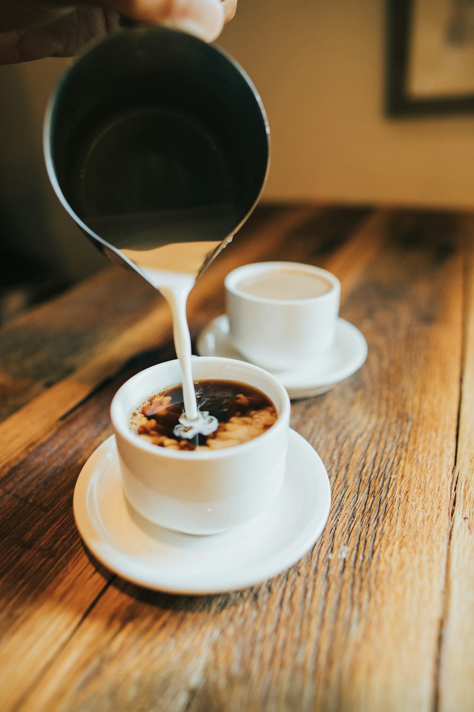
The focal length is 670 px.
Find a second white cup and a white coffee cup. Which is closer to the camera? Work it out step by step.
Second white cup: pixel (281, 312), depth ≈ 51.6 cm
White coffee cup: pixel (197, 471), depth ≈ 34.2 cm
Compare the depths: 34.2 < 51.6
Closer to the camera: white coffee cup
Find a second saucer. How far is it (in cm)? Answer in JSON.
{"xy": [305, 374], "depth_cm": 53.7}
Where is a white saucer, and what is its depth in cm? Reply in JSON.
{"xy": [210, 552], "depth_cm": 36.3}
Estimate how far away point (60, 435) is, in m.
0.478
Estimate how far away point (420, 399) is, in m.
0.521
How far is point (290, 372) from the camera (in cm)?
54.4
